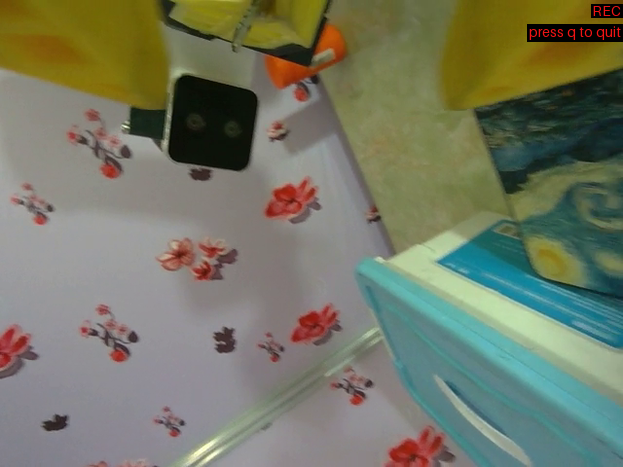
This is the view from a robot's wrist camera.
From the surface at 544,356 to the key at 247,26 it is 0.26m.
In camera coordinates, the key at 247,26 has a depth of 0.13m.
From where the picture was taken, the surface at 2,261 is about 0.63m away.
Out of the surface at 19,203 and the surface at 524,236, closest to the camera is the surface at 524,236.
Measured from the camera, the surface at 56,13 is 0.06m away.
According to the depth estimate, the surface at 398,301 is 0.37m from the camera.
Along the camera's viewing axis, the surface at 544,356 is 0.25m out.
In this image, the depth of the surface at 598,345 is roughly 0.25m.
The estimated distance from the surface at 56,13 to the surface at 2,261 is 0.75m.
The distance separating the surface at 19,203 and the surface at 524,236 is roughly 0.73m.
